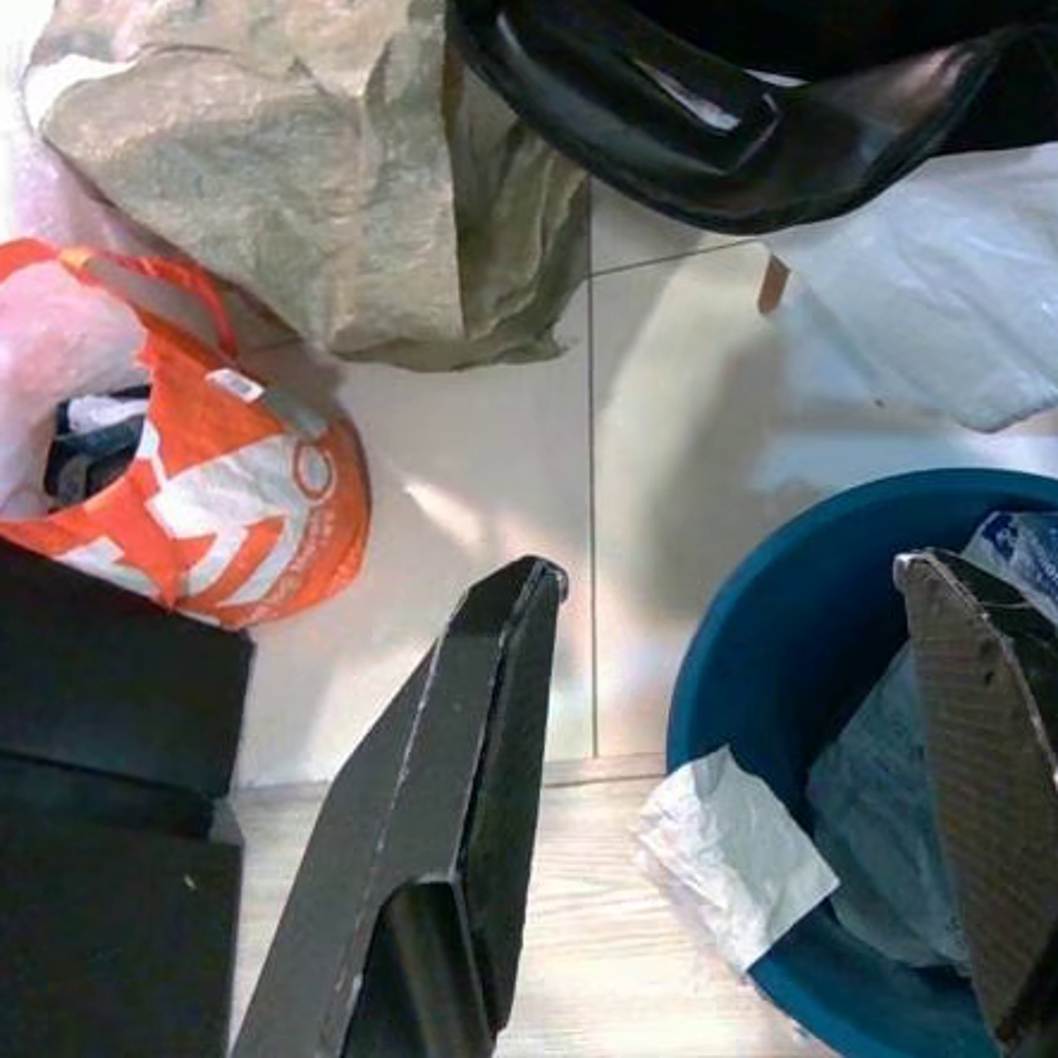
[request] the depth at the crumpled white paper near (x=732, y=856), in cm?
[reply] 49.5 cm
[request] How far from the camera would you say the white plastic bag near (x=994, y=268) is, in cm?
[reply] 57.4 cm
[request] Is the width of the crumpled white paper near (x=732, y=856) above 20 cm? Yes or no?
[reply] no
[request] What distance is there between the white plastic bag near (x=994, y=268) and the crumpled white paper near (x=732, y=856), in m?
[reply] 0.366 m
